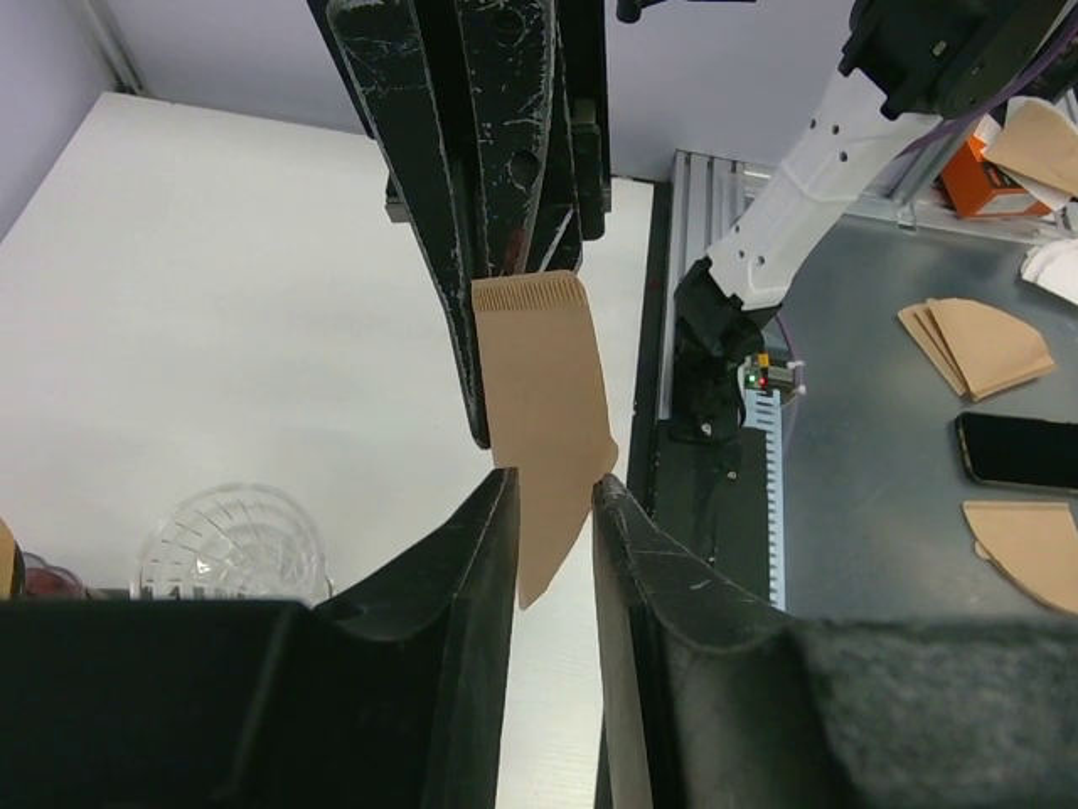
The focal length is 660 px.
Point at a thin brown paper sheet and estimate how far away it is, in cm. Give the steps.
Location: (548, 417)
Endpoints: (493, 445), (609, 424)
Size in pixels = √((609 - 493)² + (445 - 424)²) = 118 px
True size ≈ 2.9 cm
Depth = focal length × true size / size in pixels = 660 × 2.9 / 118 = 16.2 cm
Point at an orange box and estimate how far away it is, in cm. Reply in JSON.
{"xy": [982, 189], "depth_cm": 80.3}
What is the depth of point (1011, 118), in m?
0.819
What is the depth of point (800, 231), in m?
0.508
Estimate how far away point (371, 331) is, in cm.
70.4
